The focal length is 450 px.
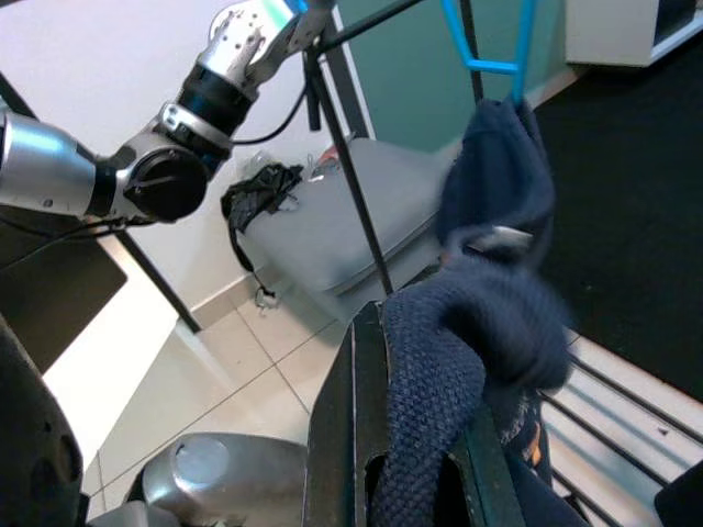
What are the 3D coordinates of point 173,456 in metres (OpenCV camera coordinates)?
(-0.157, 0.174, 0.387)

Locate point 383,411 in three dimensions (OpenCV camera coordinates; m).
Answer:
(0.005, 0.023, 0.067)

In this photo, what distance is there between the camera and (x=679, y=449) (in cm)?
80.2

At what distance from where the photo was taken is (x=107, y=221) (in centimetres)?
37.9

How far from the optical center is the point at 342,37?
0.486 m

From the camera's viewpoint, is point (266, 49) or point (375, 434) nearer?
point (375, 434)

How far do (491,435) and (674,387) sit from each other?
1036mm

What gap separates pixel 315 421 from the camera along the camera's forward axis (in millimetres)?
71

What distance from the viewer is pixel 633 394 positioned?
87.9 centimetres

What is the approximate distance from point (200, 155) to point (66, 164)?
10.0cm

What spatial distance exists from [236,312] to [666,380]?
1137 mm

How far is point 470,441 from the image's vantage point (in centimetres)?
6.5

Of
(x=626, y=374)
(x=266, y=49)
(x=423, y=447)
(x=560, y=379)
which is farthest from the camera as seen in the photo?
(x=626, y=374)

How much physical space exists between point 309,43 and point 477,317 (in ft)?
1.266

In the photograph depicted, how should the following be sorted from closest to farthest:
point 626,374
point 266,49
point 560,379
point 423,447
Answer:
point 423,447
point 560,379
point 266,49
point 626,374

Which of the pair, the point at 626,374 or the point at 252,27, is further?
the point at 626,374

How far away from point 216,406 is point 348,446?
4.101ft

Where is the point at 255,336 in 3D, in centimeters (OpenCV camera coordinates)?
(-29.5, 23.9, 134.7)

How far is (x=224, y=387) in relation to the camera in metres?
1.224

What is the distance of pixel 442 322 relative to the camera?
8.2cm

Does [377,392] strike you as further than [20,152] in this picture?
No

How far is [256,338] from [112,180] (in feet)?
3.398

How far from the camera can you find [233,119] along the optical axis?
14.99 inches
